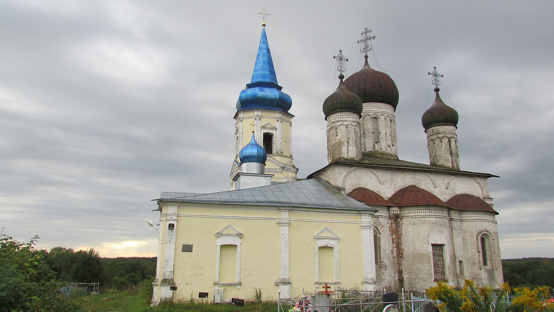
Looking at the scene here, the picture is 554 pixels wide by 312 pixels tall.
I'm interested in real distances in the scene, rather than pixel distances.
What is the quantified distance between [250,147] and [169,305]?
30.1 ft

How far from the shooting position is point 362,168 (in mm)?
18469

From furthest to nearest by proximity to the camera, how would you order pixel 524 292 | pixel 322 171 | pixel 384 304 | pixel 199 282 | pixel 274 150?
pixel 274 150, pixel 322 171, pixel 199 282, pixel 384 304, pixel 524 292

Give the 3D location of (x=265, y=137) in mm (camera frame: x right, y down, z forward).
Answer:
(-679, -1053, 23203)

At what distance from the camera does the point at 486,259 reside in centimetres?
1808

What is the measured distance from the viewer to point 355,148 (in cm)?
1939

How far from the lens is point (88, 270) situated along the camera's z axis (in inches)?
1406

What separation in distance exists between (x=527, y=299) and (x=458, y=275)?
10840mm

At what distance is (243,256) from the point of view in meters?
13.3

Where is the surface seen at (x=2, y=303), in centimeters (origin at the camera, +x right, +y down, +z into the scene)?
(-618, 331, 920)

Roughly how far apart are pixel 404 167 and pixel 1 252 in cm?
1557

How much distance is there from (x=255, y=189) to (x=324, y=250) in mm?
3287

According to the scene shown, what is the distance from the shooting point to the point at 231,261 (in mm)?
13289

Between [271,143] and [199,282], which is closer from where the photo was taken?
[199,282]

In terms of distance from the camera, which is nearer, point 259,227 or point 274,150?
point 259,227

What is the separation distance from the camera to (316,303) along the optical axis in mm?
8492

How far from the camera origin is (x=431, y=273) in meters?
16.3

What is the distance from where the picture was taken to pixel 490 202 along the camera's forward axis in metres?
20.4

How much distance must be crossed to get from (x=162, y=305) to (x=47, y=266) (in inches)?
133

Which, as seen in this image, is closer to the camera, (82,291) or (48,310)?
(48,310)

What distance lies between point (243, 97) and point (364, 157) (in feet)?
25.1

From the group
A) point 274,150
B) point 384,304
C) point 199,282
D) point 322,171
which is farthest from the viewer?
point 274,150

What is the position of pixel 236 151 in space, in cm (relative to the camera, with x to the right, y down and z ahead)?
(-231, -27, 2334)
